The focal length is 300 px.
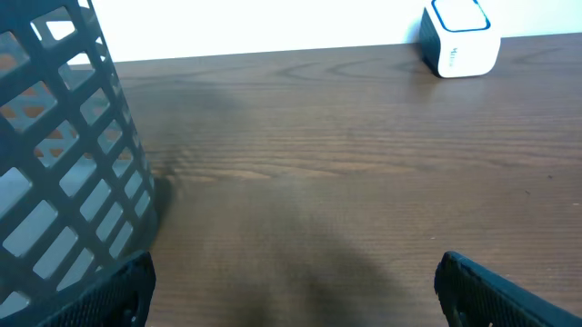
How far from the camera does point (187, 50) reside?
0.562 meters

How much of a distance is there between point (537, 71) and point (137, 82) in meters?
0.643

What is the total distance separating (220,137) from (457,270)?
0.328 meters

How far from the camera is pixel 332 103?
41.7cm

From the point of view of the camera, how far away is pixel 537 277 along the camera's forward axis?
0.734 feet

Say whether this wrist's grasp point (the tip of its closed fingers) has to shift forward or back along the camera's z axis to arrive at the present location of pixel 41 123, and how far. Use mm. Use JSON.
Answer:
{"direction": "forward", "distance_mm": 44}

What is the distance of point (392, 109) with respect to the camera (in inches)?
15.65

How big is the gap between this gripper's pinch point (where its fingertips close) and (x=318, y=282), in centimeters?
15.0

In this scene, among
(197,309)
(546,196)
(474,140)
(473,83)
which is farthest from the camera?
(473,83)

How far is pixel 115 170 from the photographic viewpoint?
207mm

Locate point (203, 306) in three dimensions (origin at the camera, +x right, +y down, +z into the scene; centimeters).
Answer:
(-6.8, 10.8, 22.2)

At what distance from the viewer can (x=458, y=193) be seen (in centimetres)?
28.7

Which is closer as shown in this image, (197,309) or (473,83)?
(197,309)

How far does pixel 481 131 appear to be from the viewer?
0.355 m

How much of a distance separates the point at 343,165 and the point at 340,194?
0.043m

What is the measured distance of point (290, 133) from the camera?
372 mm

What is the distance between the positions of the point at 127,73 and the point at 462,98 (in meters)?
0.554

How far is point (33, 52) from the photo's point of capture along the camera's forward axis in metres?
0.133

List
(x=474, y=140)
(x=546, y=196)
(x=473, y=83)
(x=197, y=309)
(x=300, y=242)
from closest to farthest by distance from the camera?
(x=197, y=309) → (x=300, y=242) → (x=546, y=196) → (x=474, y=140) → (x=473, y=83)

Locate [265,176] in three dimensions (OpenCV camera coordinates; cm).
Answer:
(-2.9, 1.4, 31.9)

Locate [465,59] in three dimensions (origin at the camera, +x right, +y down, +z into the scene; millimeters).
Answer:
(251, -152, 428)

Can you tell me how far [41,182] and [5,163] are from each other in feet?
0.067

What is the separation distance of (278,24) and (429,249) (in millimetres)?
453

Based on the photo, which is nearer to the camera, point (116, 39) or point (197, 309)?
point (197, 309)

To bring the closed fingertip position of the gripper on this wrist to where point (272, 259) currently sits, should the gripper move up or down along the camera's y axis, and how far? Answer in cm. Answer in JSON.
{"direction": "down", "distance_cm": 4.7}

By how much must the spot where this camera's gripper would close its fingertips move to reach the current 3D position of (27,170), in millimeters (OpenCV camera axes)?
(-121, -31, 39)
